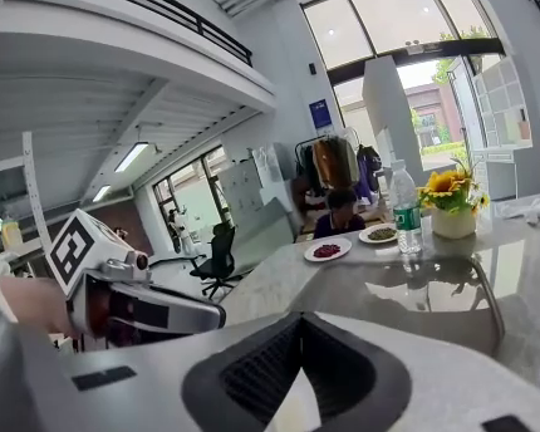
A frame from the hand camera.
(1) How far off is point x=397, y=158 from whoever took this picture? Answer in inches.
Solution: Approximately 57.7 in.
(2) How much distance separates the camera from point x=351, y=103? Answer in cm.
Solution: It's about 288.9 cm away.
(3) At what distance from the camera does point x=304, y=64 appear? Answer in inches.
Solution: It's roughly 111.1 in from the lens.
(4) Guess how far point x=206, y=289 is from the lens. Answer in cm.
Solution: It's about 290.2 cm away.
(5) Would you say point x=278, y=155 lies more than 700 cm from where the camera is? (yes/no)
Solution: No
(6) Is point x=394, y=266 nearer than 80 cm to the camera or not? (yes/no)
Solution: Yes
